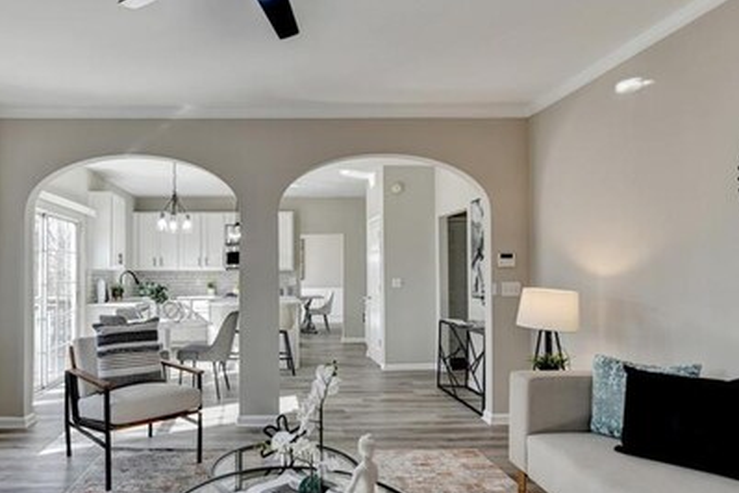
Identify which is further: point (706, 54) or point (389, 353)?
point (389, 353)

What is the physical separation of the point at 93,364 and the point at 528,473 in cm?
296

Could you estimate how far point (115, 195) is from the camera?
7.25m

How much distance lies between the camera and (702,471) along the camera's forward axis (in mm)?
2394

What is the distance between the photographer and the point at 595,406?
9.78 ft

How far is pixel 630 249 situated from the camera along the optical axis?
3.51 m

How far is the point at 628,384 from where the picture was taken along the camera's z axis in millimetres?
2718

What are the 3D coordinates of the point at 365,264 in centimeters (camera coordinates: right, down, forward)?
(-12, 34, 958)

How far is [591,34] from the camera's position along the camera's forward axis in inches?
132

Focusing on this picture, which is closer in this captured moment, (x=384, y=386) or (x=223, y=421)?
(x=223, y=421)

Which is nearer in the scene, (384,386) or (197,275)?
(384,386)

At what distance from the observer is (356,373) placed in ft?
21.3

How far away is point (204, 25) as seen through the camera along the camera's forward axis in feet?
9.36

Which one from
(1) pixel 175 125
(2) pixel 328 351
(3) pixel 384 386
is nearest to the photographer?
(1) pixel 175 125

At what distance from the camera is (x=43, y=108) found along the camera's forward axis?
13.2 ft

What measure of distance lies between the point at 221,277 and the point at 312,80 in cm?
569

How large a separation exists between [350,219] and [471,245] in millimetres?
4242

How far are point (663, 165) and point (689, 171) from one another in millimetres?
188

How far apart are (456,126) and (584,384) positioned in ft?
8.04

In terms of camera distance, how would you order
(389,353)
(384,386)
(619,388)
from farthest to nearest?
(389,353)
(384,386)
(619,388)

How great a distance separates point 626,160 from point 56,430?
15.2 feet

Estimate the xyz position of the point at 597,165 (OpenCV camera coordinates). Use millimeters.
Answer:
(1533, -544, 3860)

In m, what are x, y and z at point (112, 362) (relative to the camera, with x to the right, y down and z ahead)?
(-1.83, 0.82, 3.37)
